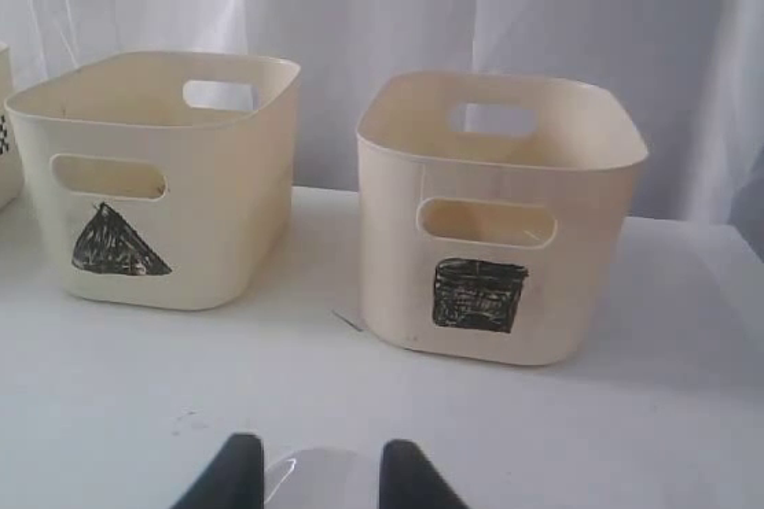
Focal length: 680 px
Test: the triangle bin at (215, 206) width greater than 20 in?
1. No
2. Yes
1

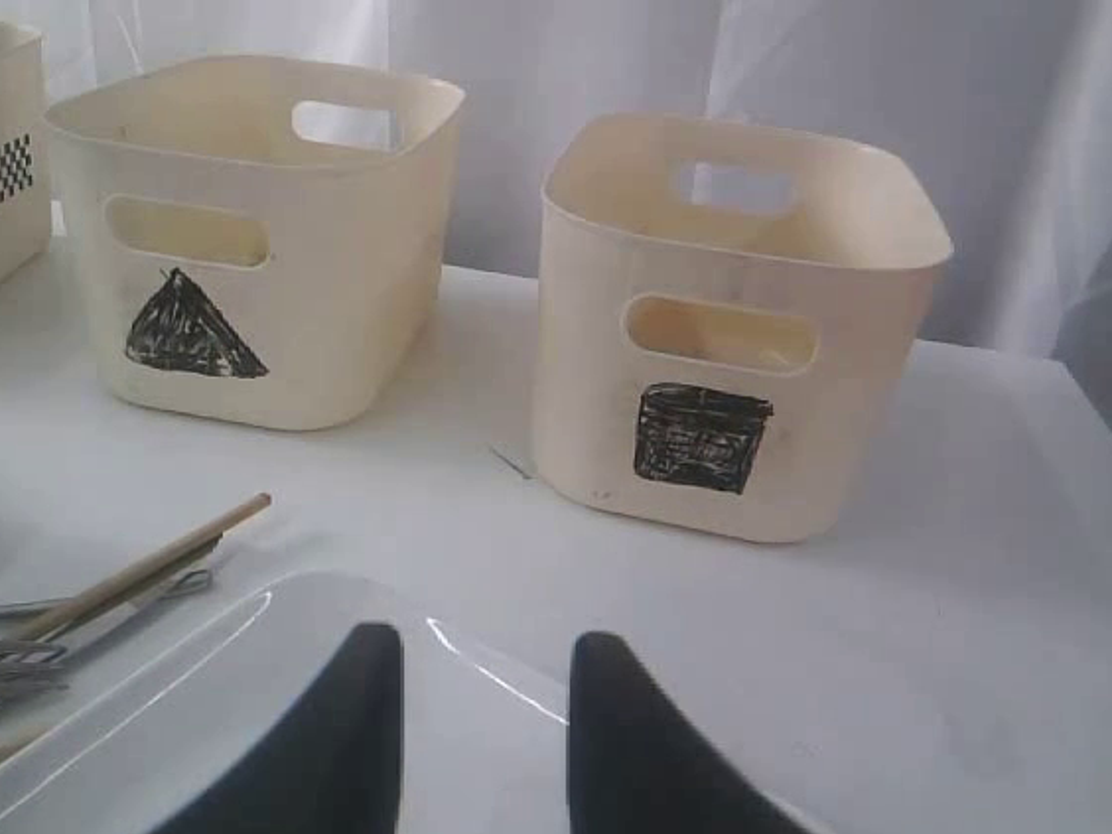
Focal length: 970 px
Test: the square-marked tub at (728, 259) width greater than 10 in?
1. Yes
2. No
2

